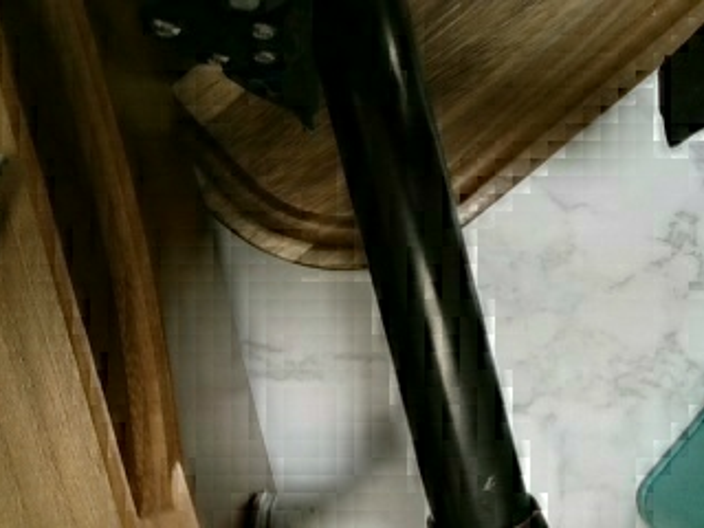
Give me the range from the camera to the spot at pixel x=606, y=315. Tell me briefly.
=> That's 0.229 m.
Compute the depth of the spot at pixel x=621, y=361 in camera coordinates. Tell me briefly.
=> Roughly 0.230 m.
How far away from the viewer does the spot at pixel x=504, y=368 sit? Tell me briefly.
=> The spot at pixel x=504, y=368 sits about 0.228 m away.
